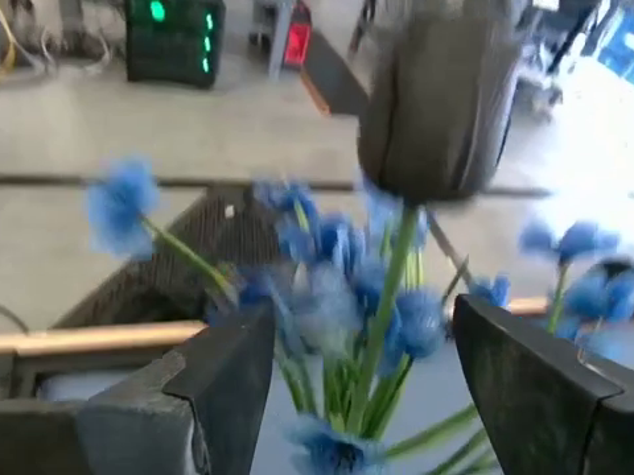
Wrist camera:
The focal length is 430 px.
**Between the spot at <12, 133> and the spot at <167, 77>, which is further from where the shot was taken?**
the spot at <167, 77>

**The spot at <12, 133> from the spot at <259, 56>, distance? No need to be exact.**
approx. 1.7 meters

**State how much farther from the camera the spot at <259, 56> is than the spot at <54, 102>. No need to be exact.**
approx. 1.0 meters

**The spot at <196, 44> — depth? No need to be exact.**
approx. 2.3 meters

